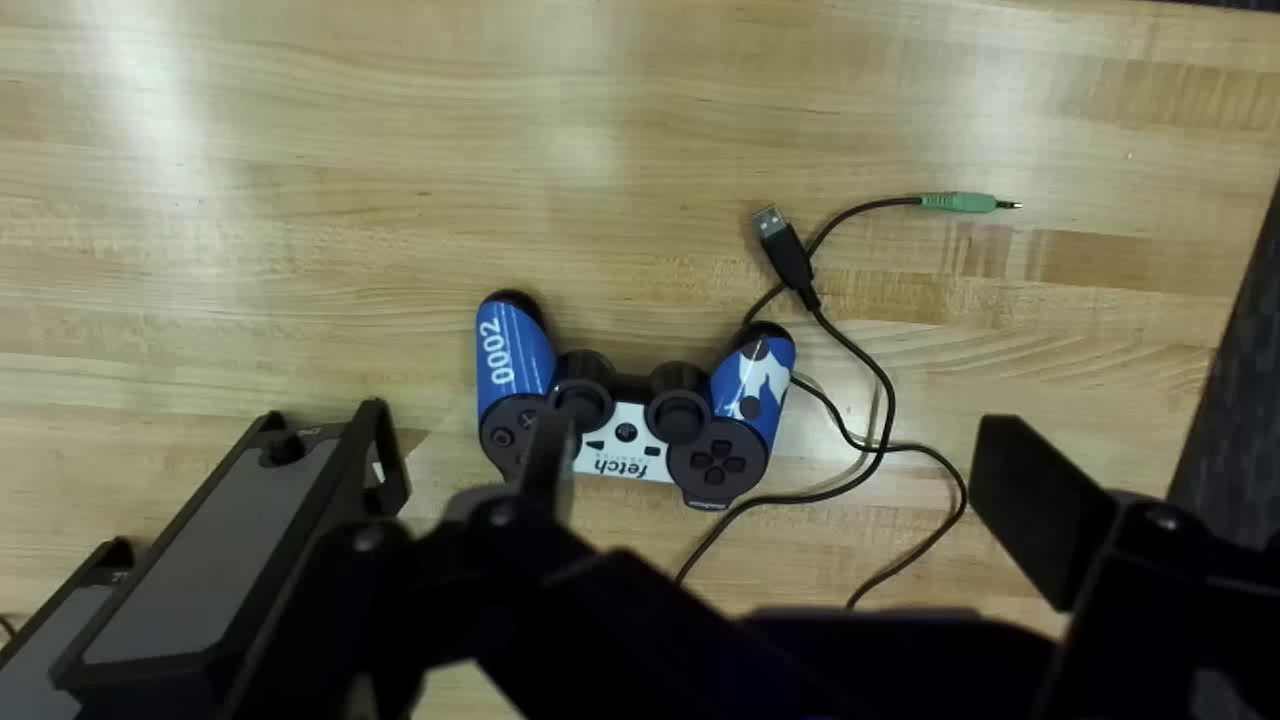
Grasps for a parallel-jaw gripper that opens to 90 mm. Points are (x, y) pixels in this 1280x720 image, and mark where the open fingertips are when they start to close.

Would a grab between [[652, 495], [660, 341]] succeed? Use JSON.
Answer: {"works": true}

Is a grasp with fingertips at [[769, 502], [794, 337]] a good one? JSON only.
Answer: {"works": false, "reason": "slips"}

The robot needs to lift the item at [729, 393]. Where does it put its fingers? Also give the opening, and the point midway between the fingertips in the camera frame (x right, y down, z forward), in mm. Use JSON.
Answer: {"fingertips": [[616, 487], [631, 349]], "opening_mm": 74, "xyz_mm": [-9, 29, 356]}

